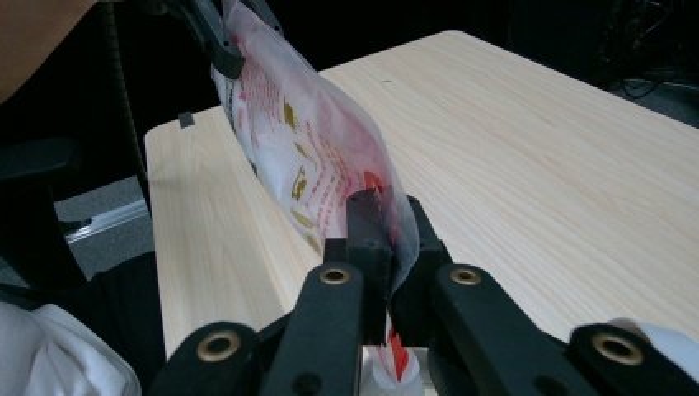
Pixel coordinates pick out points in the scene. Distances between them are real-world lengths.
distance from the spot at pixel <454, 274> to the spot at pixel <58, 315>? Reply in plain English.
That's roughly 0.452 m.

How far away from the viewer does the spot at pixel <607, 215> sit? Reply in plain English.
About 0.336 m.

Is the spot at pixel <58, 315> more than 0.23 m from where the picture was taken?
Yes.

camera to the spot at pixel <623, 131> distance pls
Reply in plain English.
Maybe 0.419 m.

depth of the spot at pixel <454, 274>
Reply in plain English.
Maybe 0.072 m.

Camera distance of the spot at pixel <617, 88>? Reply in plain English.
Estimated at 1.535 m.

